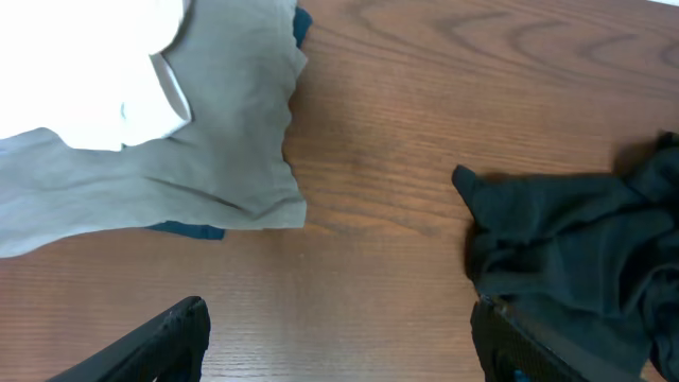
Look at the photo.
If you measured straight from pixel x=418, y=316 to pixel x=425, y=129 with a ruler, what would you get? Report lengths in inches. Number only.
7.5
Looking at this photo, what's the depth of pixel x=15, y=87? Report lengths in inches. Number only.
7.8
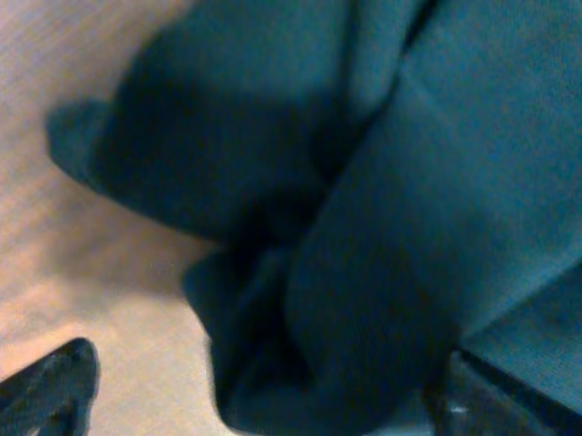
If you measured straight from pixel x=68, y=191 to pixel x=237, y=130 with a ruler, what would you get? Report lengths in inches. Number only.
2.7
Looking at this photo, what's the depth of pixel x=68, y=191? Report lengths in inches. Number only.
5.5
